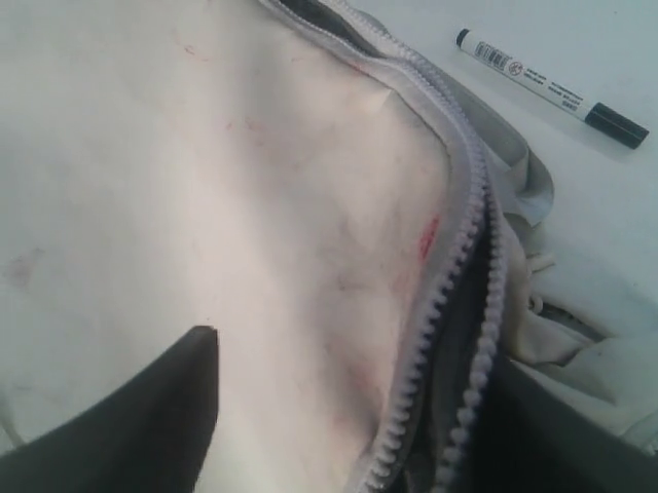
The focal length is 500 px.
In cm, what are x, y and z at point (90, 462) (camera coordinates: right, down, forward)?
(-3.0, 3.0, 6.4)

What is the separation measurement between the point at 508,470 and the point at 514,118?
279mm

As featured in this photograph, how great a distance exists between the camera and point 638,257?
0.919 feet

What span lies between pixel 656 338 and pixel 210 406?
0.236 metres

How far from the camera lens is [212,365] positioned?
0.362 feet

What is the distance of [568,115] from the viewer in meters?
0.321

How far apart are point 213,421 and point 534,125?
0.281m

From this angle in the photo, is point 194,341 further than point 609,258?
No

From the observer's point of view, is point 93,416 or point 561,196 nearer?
point 93,416

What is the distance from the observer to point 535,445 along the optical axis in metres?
0.075

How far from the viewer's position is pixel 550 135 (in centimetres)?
31.8

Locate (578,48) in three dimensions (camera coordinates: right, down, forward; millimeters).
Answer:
(165, -115, 336)

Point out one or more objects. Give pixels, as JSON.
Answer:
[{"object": "grey zipper", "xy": [432, 294]}]

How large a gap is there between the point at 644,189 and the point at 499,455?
26.3 centimetres

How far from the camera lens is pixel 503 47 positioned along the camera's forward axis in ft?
1.135

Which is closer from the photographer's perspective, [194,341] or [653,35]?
[194,341]

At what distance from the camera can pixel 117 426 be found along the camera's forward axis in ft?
0.241

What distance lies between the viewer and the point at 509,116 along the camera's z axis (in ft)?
1.073
